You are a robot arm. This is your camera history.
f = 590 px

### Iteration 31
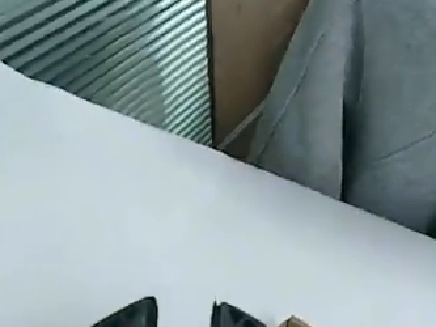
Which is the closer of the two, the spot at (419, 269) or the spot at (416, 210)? The spot at (419, 269).

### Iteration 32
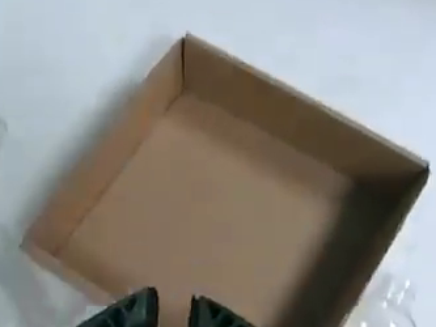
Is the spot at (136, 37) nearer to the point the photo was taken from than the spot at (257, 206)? No.

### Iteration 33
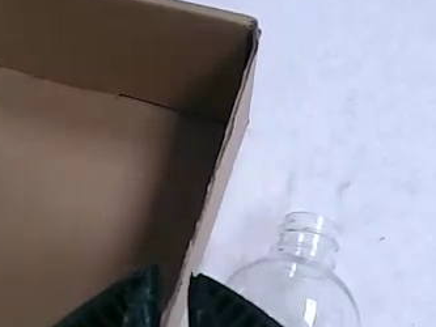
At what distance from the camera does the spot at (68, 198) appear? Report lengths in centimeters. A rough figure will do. 22 centimetres.
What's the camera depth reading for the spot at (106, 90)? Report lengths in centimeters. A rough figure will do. 24 centimetres.
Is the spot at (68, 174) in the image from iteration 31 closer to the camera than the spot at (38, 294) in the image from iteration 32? No.
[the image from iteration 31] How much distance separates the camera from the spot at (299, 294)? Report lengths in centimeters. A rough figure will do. 47 centimetres.
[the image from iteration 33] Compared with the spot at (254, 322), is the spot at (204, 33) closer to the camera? No.
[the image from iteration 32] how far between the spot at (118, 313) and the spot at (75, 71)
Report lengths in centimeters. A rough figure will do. 31 centimetres.
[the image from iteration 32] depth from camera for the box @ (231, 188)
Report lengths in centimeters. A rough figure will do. 37 centimetres.
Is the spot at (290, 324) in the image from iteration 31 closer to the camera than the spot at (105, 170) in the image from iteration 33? No.
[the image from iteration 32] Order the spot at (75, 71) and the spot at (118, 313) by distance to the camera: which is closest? The spot at (118, 313).
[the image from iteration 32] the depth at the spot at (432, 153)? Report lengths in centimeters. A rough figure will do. 38 centimetres.
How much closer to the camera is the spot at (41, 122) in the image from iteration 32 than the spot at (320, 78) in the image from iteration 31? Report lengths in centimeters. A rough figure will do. 19 centimetres.
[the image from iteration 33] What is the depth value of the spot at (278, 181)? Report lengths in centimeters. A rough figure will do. 24 centimetres.
